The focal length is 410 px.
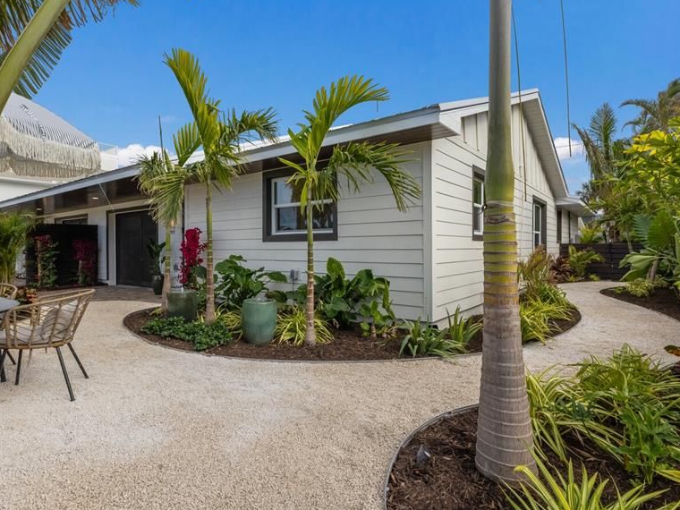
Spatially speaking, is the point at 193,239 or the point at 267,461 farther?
the point at 193,239

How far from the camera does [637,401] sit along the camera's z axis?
8.50 ft

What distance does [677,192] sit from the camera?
2.66m

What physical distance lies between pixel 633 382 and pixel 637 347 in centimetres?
262

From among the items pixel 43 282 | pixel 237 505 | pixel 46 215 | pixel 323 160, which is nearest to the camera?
pixel 237 505

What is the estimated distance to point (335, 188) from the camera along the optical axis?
5.38m

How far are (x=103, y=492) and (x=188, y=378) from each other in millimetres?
1688

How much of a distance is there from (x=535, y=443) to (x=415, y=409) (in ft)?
2.93

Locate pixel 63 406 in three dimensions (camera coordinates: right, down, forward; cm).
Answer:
(-208, 114, 285)

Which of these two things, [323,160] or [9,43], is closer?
[9,43]

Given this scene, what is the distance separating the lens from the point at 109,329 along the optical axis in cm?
541

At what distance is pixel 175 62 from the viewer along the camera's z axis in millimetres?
4394

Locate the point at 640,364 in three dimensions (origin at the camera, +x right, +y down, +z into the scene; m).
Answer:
(2.14, 0.79, 3.18)

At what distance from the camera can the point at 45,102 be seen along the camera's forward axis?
5.04 m

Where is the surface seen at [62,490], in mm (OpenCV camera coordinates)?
(-1392, 1180, 1894)

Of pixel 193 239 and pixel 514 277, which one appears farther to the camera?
pixel 193 239

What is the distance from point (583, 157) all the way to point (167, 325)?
57.5 ft

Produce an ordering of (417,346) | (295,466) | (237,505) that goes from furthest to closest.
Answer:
(417,346)
(295,466)
(237,505)

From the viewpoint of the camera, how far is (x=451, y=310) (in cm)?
591

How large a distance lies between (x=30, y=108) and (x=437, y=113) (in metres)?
3.96

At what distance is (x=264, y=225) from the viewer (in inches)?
259

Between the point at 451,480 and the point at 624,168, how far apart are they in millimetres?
3125

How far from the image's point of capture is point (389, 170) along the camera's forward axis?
4.69 metres
